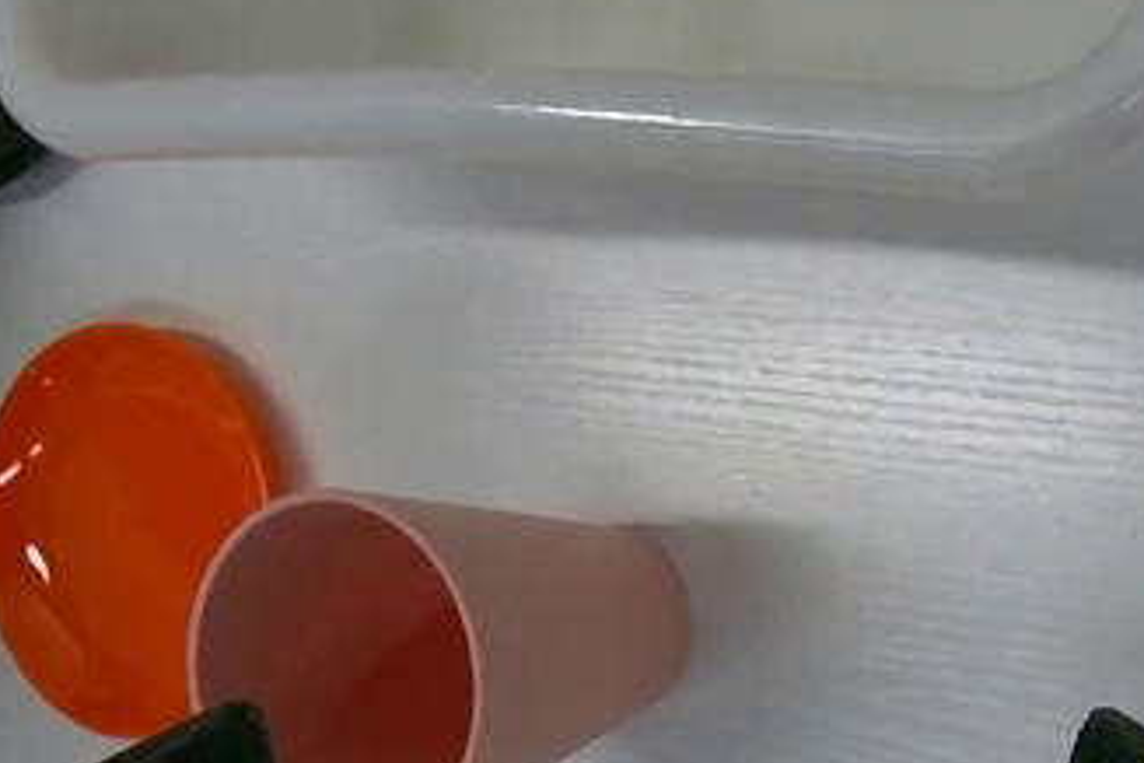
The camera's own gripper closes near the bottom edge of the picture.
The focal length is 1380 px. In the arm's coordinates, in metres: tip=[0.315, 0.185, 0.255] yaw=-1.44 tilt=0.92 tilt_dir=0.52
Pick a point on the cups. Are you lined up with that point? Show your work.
Cups: at (565, 645)
Spot straight below the gripper: (1110, 597)
Offset right in the image: about -0.110 m
Offset up in the image: about -0.010 m
Image right, in the arm's axes = (cos(yaw), sin(yaw)) = (cos(-1.44), sin(-1.44)) = (0.130, -0.991)
Image up, in the arm's axes = (-sin(yaw), cos(yaw)) = (0.991, 0.130)
Move = offset right * image right + offset up * image up = -0.110 * (0.130, -0.991) + (-0.010) * (0.991, 0.130) = (-0.024, 0.108) m
New position = tip + move = (0.315, 0.185) + (-0.024, 0.108) = (0.291, 0.293) m
Length of the move = sqrt((-0.024)^2 + 0.108^2) = 0.111 m
Lined up (within 0.02 m)? 0.111 >= 0.02, so no
